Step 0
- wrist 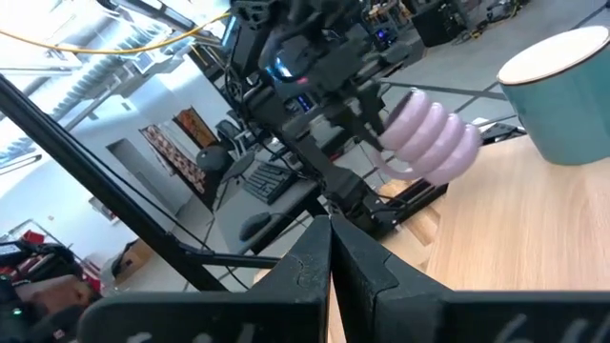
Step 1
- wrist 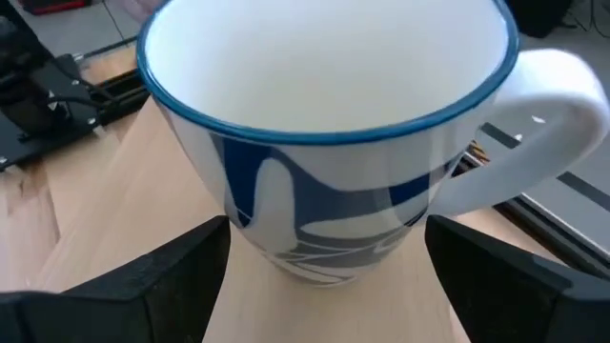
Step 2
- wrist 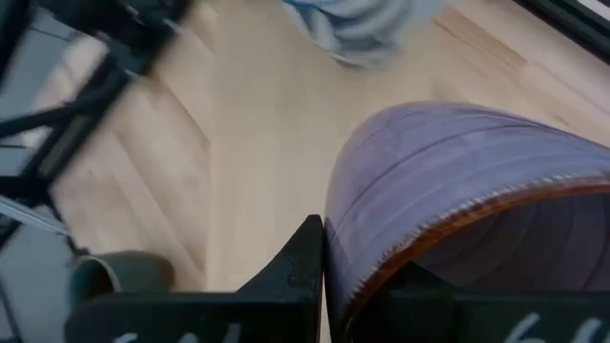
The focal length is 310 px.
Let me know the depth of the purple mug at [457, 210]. 6.1 centimeters.
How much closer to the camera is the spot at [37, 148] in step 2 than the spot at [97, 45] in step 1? 160.0 centimeters.
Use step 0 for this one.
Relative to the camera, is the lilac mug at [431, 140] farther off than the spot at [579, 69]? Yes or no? Yes.
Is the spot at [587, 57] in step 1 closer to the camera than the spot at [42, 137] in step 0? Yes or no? No.
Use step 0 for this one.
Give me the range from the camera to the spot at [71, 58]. 403.6 centimeters.
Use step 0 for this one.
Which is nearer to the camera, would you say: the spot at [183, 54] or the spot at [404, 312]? The spot at [404, 312].
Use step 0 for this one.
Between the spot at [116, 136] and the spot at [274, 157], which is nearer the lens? The spot at [274, 157].
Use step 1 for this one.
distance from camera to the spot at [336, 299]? 14.2 centimeters.
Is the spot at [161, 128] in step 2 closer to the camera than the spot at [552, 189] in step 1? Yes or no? Yes.
